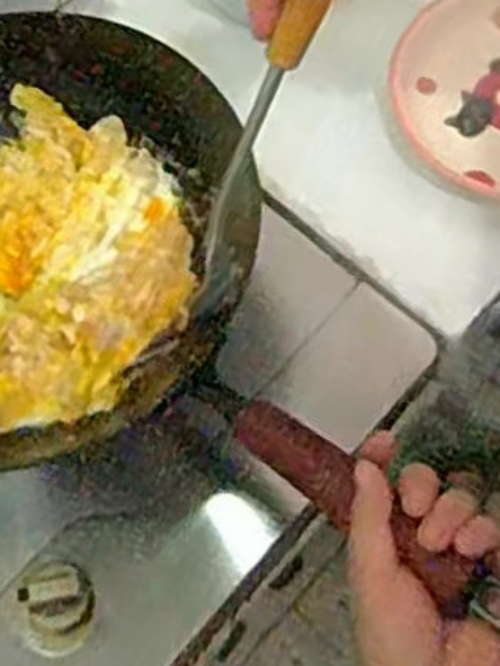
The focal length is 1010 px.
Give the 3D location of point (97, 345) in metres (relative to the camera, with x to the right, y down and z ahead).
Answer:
(-0.102, 0.007, 0.687)

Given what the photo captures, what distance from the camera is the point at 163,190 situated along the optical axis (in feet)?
2.375

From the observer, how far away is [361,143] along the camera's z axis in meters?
0.820

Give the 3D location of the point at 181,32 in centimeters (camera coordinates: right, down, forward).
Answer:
(-6.3, -27.2, 88.9)

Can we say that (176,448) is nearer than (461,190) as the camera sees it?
Yes

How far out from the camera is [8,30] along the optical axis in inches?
28.53

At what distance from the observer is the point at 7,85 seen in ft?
2.435

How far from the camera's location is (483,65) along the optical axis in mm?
818

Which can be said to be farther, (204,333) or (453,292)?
(453,292)

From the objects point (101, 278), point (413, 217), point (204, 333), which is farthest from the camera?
point (413, 217)

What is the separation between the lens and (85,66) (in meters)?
0.726

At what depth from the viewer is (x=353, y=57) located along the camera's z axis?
2.742 ft

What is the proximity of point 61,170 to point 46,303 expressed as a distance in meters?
0.106

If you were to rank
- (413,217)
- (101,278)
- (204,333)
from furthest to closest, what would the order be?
(413,217) → (101,278) → (204,333)

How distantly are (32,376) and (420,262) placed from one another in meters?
0.308

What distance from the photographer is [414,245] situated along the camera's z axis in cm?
79.3

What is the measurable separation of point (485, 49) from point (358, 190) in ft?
0.544

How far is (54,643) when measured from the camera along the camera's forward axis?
701 millimetres

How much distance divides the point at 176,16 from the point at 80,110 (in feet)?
0.629

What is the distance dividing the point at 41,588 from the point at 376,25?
1.695ft

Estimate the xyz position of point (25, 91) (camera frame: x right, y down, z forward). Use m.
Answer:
(-0.168, -0.180, 0.743)

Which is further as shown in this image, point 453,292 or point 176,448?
point 453,292

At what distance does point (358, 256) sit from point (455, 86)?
0.170m
